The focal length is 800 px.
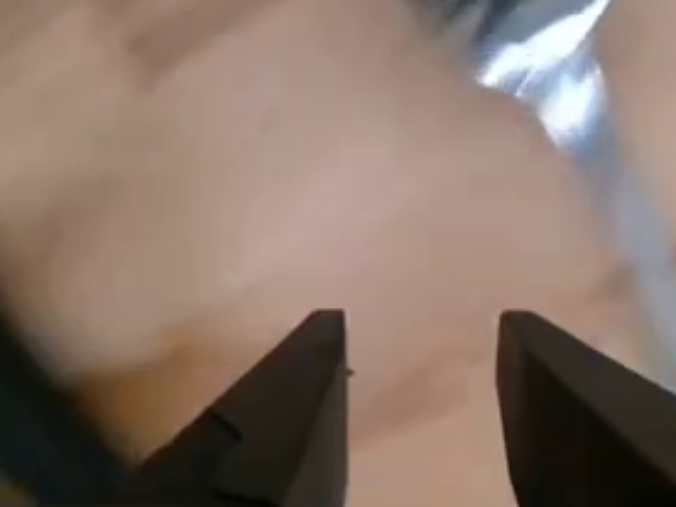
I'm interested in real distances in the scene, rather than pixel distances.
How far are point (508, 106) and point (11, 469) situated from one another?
0.467ft

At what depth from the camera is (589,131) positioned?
14.5 cm

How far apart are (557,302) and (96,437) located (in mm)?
116

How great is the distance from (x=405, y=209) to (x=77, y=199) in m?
0.07

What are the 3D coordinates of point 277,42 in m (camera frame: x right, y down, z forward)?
(-0.011, -0.040, 0.148)

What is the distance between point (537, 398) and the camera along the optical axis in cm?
8.8

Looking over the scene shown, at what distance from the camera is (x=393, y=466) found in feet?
0.63

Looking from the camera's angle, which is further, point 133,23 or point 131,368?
point 131,368

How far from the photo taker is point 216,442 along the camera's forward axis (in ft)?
0.23

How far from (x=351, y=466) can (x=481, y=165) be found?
8.3 centimetres

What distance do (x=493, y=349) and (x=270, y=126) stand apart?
0.219 ft

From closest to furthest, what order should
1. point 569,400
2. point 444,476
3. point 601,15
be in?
1. point 569,400
2. point 601,15
3. point 444,476

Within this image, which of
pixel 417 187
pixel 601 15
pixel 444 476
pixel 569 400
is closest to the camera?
pixel 569 400

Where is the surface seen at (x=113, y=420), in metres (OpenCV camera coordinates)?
(-0.056, 0.041, 0.200)

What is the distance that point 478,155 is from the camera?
0.15m

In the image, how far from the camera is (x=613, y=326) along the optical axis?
16.3 cm

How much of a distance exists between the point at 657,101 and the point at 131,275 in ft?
0.38

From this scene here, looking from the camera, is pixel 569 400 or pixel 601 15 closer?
pixel 569 400

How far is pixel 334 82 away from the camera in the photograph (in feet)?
0.49

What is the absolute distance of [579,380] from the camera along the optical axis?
0.268ft

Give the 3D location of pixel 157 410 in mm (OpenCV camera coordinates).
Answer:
(-44, 38, 196)

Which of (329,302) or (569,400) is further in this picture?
(329,302)

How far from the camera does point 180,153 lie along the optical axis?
0.533ft
